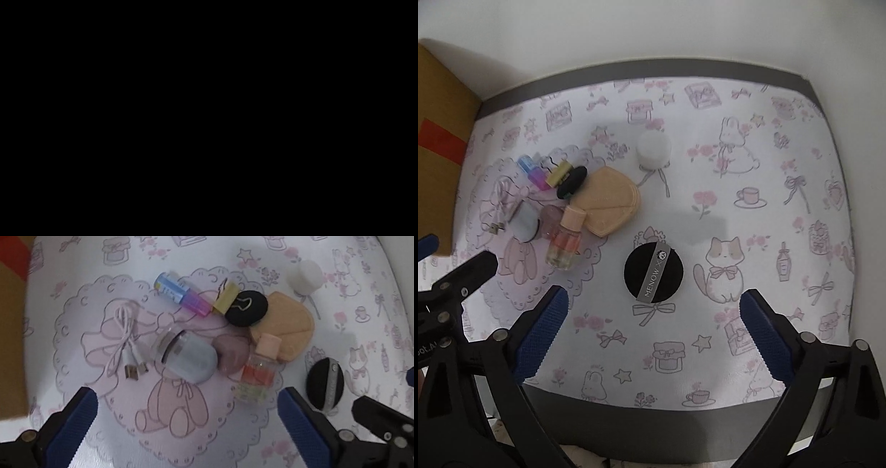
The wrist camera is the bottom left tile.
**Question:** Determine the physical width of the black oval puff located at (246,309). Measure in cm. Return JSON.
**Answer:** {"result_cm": 3.1}

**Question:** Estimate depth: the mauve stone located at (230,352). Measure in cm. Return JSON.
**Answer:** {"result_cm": 19.1}

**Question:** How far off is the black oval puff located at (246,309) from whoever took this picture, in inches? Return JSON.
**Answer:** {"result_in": 7.5}

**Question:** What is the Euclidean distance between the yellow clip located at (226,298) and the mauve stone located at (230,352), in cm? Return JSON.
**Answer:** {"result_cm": 5.0}

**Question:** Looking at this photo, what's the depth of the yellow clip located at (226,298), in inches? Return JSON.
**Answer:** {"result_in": 7.9}

